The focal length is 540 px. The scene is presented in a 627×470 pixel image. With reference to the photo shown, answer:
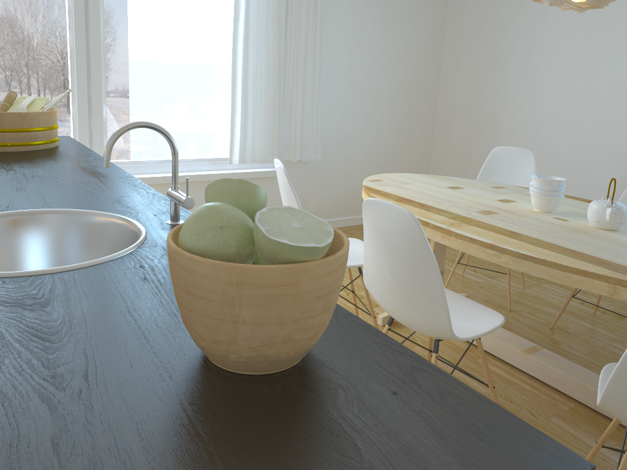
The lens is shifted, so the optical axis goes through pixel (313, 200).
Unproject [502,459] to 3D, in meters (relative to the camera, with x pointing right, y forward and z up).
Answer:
(0.17, 0.48, -0.23)

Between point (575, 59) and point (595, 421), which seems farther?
point (575, 59)

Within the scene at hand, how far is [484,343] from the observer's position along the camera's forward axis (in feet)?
8.71

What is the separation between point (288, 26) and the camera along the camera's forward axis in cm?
395

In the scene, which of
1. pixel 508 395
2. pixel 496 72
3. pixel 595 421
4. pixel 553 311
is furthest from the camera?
pixel 496 72

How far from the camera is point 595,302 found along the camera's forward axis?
3.39 metres

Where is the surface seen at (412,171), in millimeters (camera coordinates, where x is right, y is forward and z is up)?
(928, 5084, 280)

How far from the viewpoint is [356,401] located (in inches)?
21.8

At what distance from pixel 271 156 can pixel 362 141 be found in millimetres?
991

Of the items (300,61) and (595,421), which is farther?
(300,61)

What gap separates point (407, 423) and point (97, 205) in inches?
37.8

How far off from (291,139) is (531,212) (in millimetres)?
2112

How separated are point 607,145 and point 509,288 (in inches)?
55.9

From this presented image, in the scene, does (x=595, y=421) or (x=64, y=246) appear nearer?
(x=64, y=246)

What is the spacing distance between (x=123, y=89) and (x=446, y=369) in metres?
2.63

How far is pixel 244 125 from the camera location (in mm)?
3931

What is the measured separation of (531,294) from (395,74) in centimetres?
222

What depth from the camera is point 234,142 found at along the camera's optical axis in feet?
12.9

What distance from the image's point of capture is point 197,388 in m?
0.56

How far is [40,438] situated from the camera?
18.6 inches

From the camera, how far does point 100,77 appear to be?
11.3ft

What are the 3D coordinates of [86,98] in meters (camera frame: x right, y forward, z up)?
(-1.43, 3.42, 0.64)

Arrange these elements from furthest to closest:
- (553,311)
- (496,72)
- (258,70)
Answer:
(496,72)
(258,70)
(553,311)
